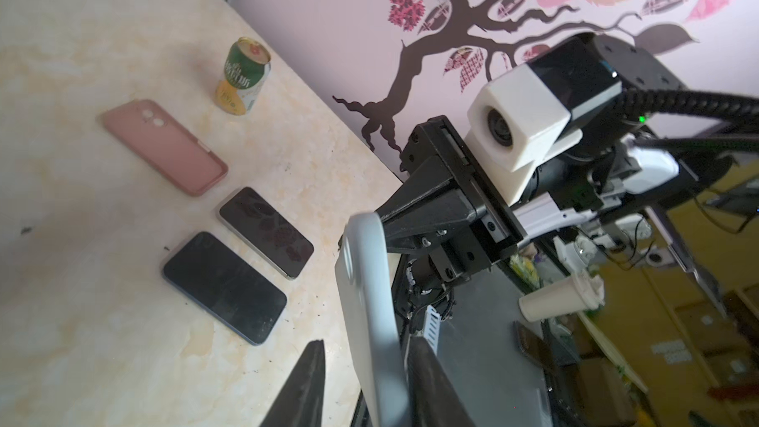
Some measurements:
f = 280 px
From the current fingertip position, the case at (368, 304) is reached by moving 2 millimeters to the right, 16 millimeters up and 7 millimeters forward.
